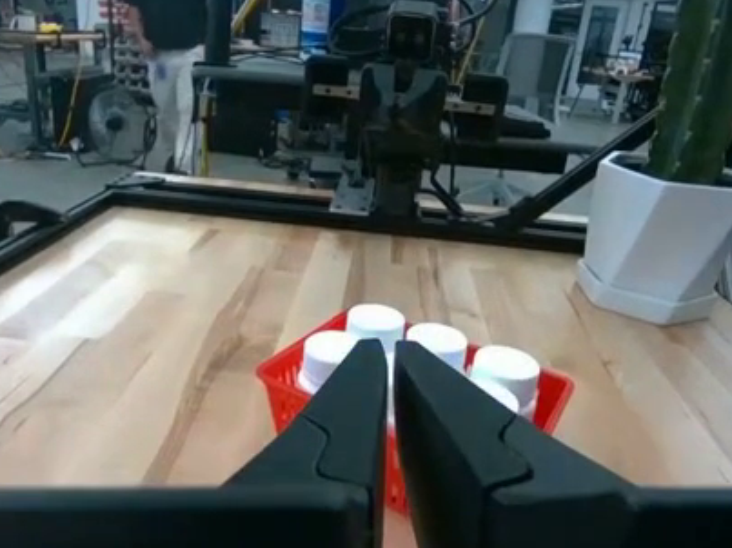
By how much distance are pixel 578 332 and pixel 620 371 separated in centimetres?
4.6

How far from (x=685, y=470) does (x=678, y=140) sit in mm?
301

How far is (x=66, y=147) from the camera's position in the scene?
10.843 ft

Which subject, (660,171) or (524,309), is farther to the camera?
(660,171)

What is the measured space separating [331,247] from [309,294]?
0.294 ft

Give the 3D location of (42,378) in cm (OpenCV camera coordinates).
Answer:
(-19.0, 6.1, 33.6)

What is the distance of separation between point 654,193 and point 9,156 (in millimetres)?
3538

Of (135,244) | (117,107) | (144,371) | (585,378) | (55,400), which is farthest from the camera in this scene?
(117,107)

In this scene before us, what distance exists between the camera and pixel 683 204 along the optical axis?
0.495 metres

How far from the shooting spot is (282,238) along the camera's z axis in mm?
540

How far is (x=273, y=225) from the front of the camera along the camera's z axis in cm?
56.5

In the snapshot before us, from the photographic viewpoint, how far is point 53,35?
316.6cm

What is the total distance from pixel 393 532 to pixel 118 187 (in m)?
0.474

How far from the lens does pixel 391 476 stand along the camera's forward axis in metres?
0.274

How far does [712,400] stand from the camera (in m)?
0.382

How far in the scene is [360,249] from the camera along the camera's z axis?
53.5cm

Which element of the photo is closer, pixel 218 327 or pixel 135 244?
pixel 218 327

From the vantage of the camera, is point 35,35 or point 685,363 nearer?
point 685,363

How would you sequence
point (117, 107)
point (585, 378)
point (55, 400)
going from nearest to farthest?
point (55, 400) → point (585, 378) → point (117, 107)

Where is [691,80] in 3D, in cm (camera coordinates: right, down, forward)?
(27.0, -16.1, 49.7)

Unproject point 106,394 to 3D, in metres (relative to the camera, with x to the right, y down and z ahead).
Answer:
(-0.149, 0.069, 0.329)

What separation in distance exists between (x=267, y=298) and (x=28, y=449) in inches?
7.69

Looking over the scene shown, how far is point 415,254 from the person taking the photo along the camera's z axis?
534 millimetres
